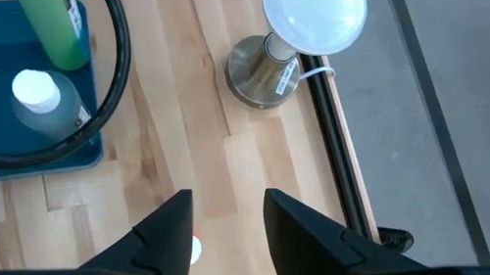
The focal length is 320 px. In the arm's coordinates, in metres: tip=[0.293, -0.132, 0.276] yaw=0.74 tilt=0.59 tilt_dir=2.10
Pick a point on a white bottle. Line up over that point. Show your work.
White bottle: pixel (51, 111)
Where the gripper would land: (181, 217)
Gap right in the image ≈ -0.108 m
Gap up in the image ≈ 0.076 m
Image right, in the arm's axes = (cos(yaw), sin(yaw)) = (cos(0.74), sin(0.74)) = (0.738, 0.674)
Image up, in the arm's axes = (-sin(yaw), cos(yaw)) = (-0.674, 0.738)
Move = gap right * image right + gap up * image up = -0.108 * (0.738, 0.674) + 0.076 * (-0.674, 0.738) = (-0.131, -0.017) m
New position = tip + move = (0.293, -0.132) + (-0.131, -0.017) = (0.162, -0.149) m
Distance to move = sqrt((-0.131)^2 + (-0.017)^2) = 0.132 m
Already lined up (within 0.02 m)? 0.132 >= 0.02, so no
